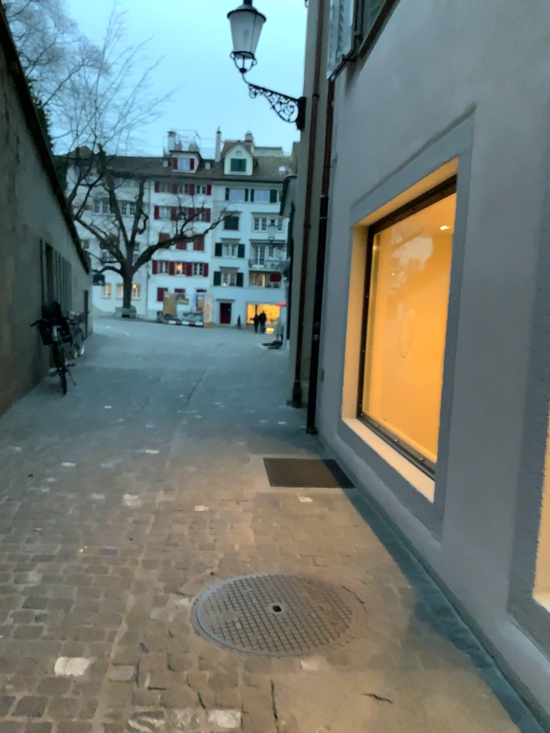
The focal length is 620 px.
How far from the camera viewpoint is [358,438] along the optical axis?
459 centimetres

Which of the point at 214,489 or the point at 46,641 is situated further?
the point at 214,489

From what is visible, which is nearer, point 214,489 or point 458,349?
point 458,349

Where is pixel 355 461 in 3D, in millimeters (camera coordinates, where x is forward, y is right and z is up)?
(4574, 604, -762)

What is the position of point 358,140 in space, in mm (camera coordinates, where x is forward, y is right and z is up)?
(4980, 681, 1766)

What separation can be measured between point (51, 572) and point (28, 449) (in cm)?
216

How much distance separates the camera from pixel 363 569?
3.06m

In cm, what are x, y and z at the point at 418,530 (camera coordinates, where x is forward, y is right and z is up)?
(317, 74, -88)

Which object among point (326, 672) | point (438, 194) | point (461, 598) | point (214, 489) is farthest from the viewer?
point (214, 489)

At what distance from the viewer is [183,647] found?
2.33 meters

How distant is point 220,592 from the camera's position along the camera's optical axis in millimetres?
2762

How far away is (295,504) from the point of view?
161 inches

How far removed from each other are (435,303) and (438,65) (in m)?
1.32

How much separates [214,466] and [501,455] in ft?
9.80

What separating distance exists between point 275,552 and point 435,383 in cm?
143

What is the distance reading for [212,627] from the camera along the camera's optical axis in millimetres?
2475

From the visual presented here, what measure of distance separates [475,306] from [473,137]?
29.0 inches

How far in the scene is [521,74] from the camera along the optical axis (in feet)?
7.32

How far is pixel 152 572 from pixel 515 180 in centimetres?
233

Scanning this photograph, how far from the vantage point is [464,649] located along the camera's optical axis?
2.35 m

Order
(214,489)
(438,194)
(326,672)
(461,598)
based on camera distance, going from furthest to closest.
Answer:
(214,489), (438,194), (461,598), (326,672)

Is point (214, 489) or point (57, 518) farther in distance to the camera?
point (214, 489)

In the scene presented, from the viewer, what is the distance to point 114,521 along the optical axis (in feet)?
11.7
